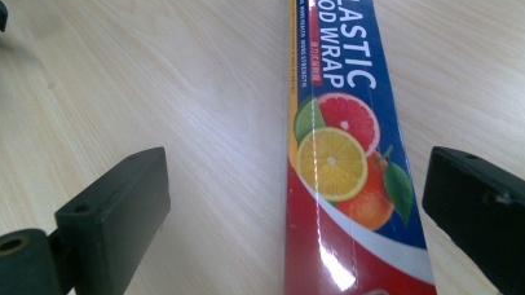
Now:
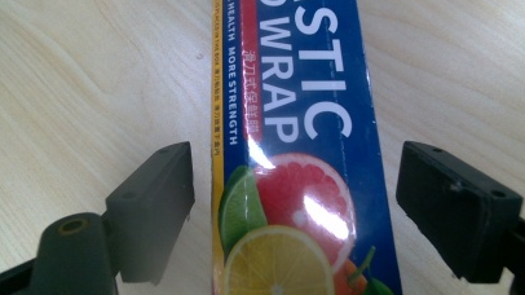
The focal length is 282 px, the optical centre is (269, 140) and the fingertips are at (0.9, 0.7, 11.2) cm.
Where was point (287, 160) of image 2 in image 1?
[337, 95]
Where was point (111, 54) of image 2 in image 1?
[200, 64]
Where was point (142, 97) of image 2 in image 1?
[220, 91]
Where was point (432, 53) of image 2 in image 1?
[430, 77]
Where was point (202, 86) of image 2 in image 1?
[264, 87]
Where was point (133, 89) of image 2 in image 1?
[214, 86]
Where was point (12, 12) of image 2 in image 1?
[135, 35]
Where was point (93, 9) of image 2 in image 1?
[190, 37]
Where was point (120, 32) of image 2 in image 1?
[208, 52]
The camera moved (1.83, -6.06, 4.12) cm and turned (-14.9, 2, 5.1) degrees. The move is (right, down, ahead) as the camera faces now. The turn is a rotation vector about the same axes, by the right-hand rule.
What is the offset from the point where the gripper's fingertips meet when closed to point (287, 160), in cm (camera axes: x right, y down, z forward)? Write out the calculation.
Match in image 1: (337, 95)
Lens distortion: small
Without the rotation = (337, 95) rotated by (14.9, -2, -5.1) degrees = (324, 9)
Shift in y = 9 − 160 = -151 px
Pixels from centre = 9 − 140 = -131 px
Depth = (focal length × move down − pixels from centre × move ahead) ÷ shift = (282 × (-6.06) − (-131) × 4.12) ÷ (-151) = (-1708.92 − (-539.72)) ÷ (-151) = -1169.2 ÷ (-151) = 7.7 cm
Right of the camera = (x − centre x) × depth ÷ focal length = (287 − 269) × 7.7 ÷ 282 = 0.5 cm
Down from the camera = (y − centre y) × depth ÷ focal length = (160 − 140) × 7.7 ÷ 282 = 0.5 cm
Offset = (right, down, depth) − fingertips = (0.5, 0.5, 7.7) − (0.9, 0.7, 11.2) = (-0.4, -0.2, -3.5) cm
Between the fingers? maybe
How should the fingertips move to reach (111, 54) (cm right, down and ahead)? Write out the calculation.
Match in image 1: (200, 64)
Lens distortion: small
Without the rotation = (200, 64) rotated by (14.9, -2, -5.1) degrees = (170, -16)
Shift in y = -16 − 54 = -70 px
Pixels from centre = -16 − 140 = -156 px
Depth = (focal length × move down − pixels from centre × move ahead) ÷ shift = (282 × (-6.06) − (-156) × 4.12) ÷ (-70) = (-1708.92 − (-642.72)) ÷ (-70) = -1066.2 ÷ (-70) = 15.2 cm
Right of the camera = (x − centre x) × depth ÷ focal length = (111 − 269) × 15.2 ÷ 282 = -8.5 cm
Down from the camera = (y − centre y) × depth ÷ focal length = (54 − 140) × 15.2 ÷ 282 = -4.6 cm
Offset = (right, down, depth) − fingertips = (-8.5, -4.6, 15.2) − (0.9, 0.7, 11.2) = (-9.4, -5.3, 4.0) cm
Between the fingers? no
